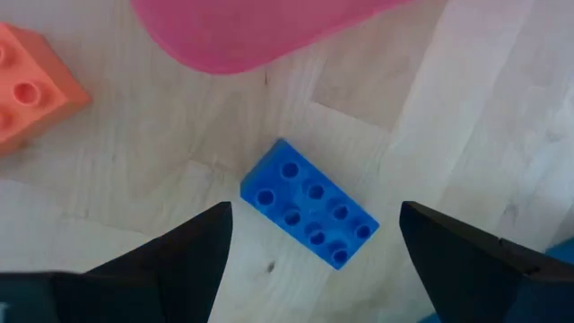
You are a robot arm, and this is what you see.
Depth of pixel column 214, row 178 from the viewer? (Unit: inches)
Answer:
5.6
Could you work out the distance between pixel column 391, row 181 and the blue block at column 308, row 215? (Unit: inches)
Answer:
2.3
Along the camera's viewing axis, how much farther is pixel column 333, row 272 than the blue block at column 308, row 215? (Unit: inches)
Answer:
1.5
